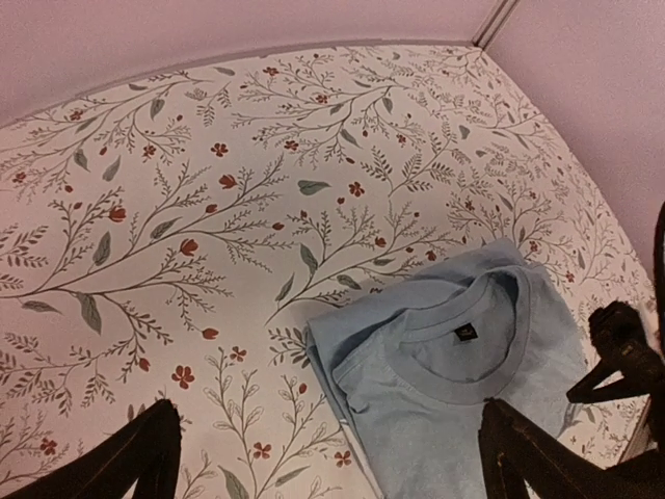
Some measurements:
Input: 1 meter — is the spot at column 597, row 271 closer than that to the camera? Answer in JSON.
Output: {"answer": true}
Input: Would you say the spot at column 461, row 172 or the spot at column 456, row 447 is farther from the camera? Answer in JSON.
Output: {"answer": "spot at column 461, row 172"}
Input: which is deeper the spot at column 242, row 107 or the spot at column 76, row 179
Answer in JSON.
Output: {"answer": "spot at column 242, row 107"}
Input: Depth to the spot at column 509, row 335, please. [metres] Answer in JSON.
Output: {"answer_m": 0.301}
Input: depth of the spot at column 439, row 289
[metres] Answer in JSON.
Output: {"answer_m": 0.297}
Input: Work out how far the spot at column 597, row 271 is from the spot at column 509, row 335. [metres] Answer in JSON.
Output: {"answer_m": 0.266}
